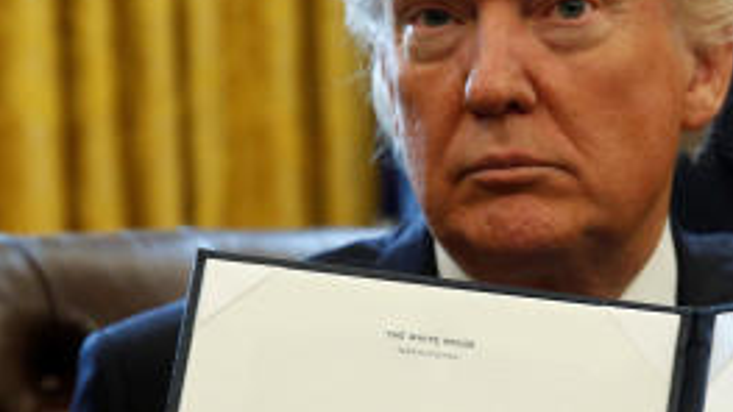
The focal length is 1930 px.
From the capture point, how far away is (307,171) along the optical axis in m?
3.16

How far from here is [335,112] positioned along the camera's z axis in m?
3.12

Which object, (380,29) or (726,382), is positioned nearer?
(726,382)

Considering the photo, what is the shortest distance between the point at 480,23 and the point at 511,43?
3 cm

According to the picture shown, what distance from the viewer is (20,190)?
9.95ft

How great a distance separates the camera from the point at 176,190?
121 inches

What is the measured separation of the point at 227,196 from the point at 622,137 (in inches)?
64.2

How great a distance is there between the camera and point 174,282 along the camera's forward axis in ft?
6.22

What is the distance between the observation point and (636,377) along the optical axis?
121 centimetres

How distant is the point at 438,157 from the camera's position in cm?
153

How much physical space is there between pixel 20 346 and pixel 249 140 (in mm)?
1332

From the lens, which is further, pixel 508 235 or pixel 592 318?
pixel 508 235

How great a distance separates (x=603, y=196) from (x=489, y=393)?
35 cm

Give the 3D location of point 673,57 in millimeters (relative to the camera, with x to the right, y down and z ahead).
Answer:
(253, -124, 1584)

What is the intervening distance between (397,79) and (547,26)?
0.44ft

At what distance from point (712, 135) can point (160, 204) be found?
4.40ft

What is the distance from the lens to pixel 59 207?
3.03m

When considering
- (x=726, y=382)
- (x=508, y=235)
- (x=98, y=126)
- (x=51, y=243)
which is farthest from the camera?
(x=98, y=126)

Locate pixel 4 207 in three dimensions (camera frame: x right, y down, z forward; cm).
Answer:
(-56, 0, 304)

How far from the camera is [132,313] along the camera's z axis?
73.6 inches

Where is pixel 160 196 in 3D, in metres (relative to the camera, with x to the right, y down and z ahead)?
(-0.32, -0.01, 3.06)

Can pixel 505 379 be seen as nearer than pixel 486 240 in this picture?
Yes

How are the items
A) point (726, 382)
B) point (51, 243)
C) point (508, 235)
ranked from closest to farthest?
1. point (726, 382)
2. point (508, 235)
3. point (51, 243)
